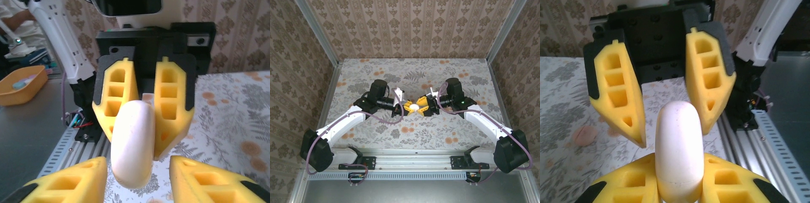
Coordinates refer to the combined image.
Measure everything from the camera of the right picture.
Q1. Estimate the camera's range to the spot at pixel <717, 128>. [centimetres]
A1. Roughly 41.8 centimetres.

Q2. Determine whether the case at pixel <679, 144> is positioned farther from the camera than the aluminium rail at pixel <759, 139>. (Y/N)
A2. N.

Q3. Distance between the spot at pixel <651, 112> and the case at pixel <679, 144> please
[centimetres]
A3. Roughly 39.2 centimetres.

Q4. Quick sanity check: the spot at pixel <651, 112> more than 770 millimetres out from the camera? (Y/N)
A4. N.

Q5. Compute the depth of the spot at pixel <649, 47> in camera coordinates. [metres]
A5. Roughly 0.135 metres.

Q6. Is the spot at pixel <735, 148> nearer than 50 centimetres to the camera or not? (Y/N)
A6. Y.

